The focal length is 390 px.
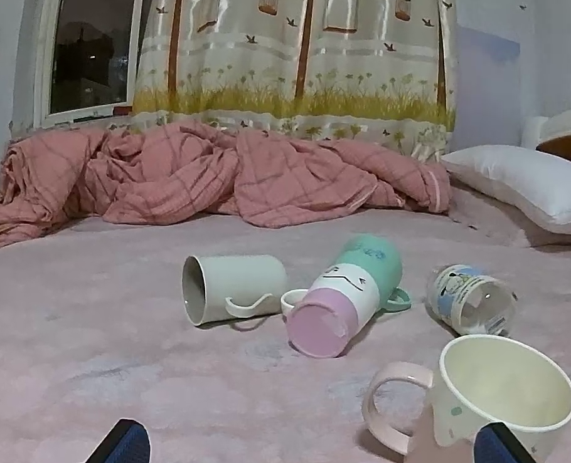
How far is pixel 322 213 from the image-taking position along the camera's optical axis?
3.578ft

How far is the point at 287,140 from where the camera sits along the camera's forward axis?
1.261m

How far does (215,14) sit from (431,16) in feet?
2.600

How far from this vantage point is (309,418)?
26.7cm

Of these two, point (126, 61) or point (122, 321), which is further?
point (126, 61)

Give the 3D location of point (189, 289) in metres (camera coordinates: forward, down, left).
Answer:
(0.468, 0.070, 0.119)

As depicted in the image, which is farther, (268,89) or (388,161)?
(268,89)

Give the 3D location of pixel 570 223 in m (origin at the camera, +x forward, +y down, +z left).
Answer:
(0.788, -0.060, -0.711)

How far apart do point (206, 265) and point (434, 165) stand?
1.129m

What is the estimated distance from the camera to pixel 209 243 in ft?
2.682

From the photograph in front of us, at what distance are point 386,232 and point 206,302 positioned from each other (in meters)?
0.637

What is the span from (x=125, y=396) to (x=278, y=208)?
0.823 meters

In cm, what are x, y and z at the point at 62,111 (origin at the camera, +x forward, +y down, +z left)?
(150.8, -60.0, 101.1)

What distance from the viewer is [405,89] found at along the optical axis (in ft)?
4.316

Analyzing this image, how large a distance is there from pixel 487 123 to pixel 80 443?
66.80 inches

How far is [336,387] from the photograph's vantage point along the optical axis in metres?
0.311

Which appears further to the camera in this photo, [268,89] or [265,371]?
[268,89]

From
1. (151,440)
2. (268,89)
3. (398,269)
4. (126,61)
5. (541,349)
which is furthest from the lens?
(126,61)

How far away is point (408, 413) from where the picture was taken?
270 mm

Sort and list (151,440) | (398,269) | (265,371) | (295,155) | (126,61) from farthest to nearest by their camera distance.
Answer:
(126,61)
(295,155)
(398,269)
(265,371)
(151,440)

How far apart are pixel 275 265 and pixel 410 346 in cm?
18.7

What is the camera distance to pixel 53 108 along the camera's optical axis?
1.506 m

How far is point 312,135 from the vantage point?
140.4cm
